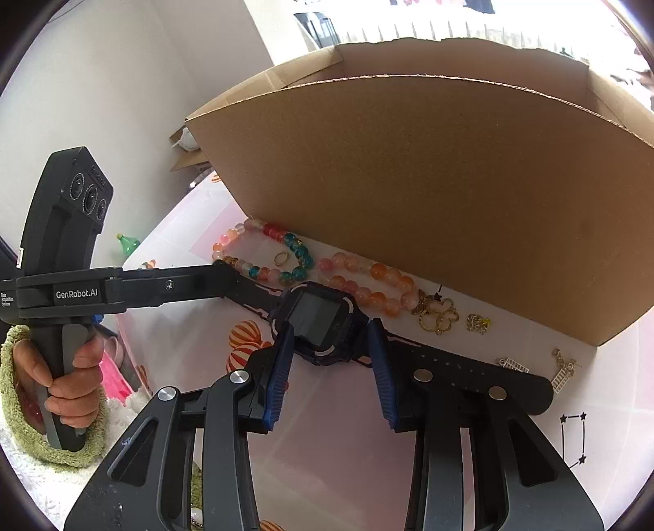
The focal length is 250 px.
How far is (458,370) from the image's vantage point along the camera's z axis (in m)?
0.106

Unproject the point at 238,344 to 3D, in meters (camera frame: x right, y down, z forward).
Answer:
(-0.057, 0.046, 0.140)

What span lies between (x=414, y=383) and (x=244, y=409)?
0.179ft

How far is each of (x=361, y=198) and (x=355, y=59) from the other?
217mm

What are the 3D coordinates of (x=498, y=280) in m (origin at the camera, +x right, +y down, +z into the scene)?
(0.079, 0.006, 0.102)

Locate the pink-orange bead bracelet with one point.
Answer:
(368, 286)

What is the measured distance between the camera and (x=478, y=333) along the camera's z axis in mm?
115

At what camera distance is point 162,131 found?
0.891m

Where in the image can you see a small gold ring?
(281,258)

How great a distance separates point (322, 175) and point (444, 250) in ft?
0.220

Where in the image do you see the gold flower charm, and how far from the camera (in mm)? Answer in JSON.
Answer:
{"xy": [440, 317], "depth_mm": 127}

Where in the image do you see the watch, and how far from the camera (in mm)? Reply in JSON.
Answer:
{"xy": [319, 323], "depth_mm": 117}

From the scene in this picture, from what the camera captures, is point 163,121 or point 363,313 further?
point 163,121

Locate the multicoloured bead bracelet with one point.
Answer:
[262,253]

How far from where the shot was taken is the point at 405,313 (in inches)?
5.30

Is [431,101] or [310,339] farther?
[310,339]

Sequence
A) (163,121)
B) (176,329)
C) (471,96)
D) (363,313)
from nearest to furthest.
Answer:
(471,96) < (363,313) < (176,329) < (163,121)

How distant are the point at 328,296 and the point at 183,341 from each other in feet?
0.358

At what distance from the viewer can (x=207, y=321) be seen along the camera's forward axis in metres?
0.152

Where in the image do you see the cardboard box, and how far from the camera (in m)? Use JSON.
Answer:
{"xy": [429, 196], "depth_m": 0.088}

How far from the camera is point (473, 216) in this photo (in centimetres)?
8.3

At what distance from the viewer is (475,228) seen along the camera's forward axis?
87 mm

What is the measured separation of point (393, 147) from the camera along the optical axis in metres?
0.078
